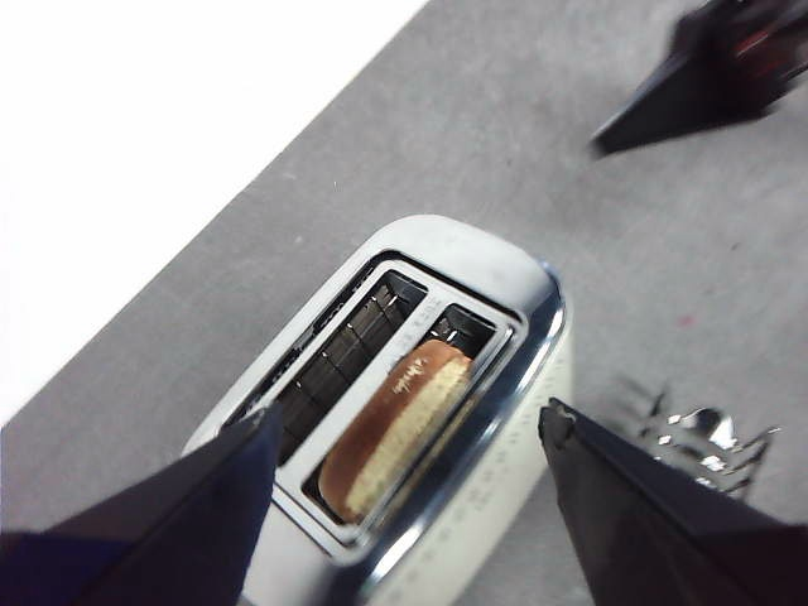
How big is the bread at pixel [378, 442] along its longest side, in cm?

10.9

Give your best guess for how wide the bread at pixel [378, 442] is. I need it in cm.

4.0

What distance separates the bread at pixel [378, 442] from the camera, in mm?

314

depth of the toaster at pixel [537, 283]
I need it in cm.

35.0

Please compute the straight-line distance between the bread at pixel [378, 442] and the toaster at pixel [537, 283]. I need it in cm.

13.5

